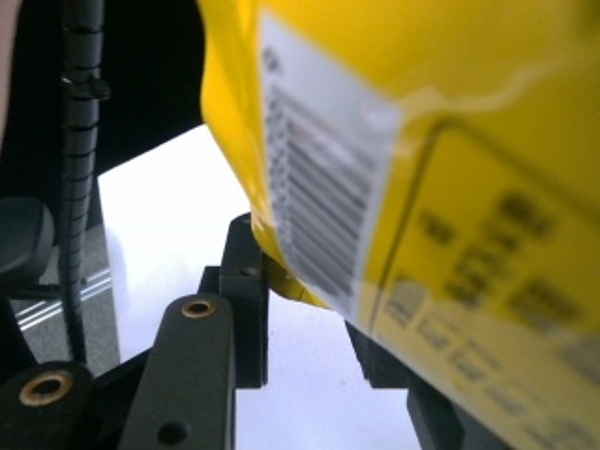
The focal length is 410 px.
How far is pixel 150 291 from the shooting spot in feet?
0.892

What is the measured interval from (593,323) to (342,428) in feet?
0.571

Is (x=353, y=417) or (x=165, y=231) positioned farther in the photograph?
(x=165, y=231)

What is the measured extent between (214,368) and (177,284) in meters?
0.224

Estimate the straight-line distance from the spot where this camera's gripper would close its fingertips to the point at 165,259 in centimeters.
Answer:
20.2

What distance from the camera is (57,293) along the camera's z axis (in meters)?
1.165

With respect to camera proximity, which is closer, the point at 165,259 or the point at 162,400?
the point at 162,400

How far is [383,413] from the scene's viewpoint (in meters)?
0.189

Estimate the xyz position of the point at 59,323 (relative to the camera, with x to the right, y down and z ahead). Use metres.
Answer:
(-0.686, 0.281, 1.110)

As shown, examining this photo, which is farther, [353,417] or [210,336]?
[353,417]

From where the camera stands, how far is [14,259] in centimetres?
23.2

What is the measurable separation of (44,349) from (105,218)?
38.14 inches

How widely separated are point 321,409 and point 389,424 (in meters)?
0.031

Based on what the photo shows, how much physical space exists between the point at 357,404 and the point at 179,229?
0.601 feet

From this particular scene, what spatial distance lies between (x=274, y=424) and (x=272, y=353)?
37mm

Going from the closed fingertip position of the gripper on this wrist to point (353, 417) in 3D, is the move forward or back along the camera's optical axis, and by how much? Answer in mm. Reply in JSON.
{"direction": "forward", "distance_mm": 78}

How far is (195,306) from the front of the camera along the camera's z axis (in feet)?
0.246

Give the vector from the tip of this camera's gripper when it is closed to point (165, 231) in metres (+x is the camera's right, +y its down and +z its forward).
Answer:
(-0.105, -0.001, 0.197)

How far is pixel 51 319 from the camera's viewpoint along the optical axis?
111.9 centimetres

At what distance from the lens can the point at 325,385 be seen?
0.204 m

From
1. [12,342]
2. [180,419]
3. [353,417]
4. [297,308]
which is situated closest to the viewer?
[180,419]

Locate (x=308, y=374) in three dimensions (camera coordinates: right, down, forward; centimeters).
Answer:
(0.4, 7.6, 20.9)

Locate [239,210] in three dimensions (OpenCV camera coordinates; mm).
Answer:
(-46, -11, 304)

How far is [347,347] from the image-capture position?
21.4cm

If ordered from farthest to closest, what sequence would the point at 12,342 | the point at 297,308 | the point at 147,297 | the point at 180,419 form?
the point at 12,342 → the point at 147,297 → the point at 297,308 → the point at 180,419

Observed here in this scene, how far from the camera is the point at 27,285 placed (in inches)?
9.47
